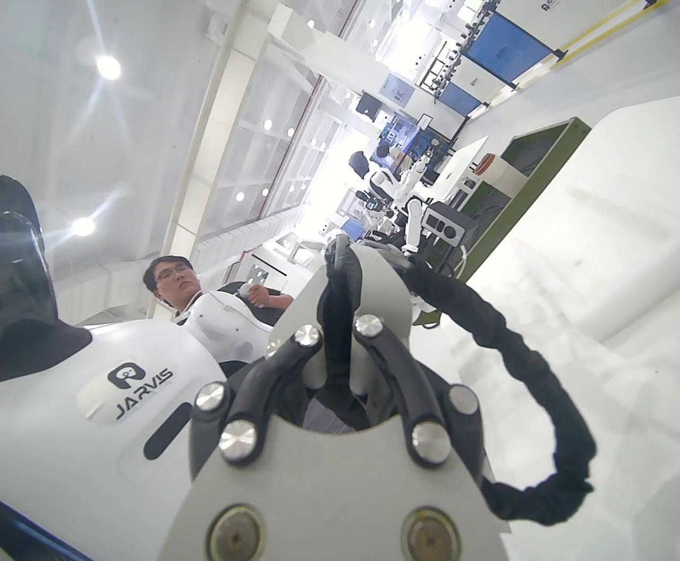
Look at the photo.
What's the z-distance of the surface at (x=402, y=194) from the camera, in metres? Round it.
Approximately 2.2m.
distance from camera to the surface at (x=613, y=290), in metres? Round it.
Roughly 0.3m.
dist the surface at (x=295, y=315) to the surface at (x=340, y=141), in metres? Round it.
Looks like 6.9m.
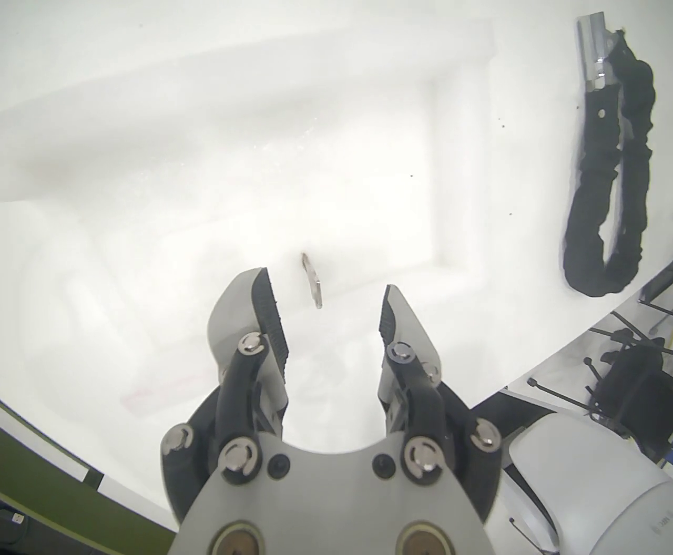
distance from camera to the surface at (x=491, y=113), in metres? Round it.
Roughly 0.2m.
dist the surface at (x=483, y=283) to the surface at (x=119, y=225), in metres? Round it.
Looks like 0.3m.
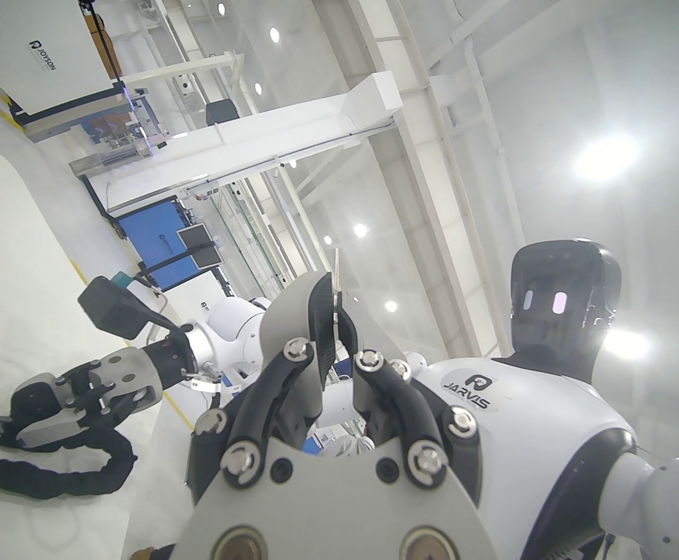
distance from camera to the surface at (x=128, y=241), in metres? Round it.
Roughly 3.8m.
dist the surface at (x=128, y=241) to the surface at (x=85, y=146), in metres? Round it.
Looks like 1.4m.
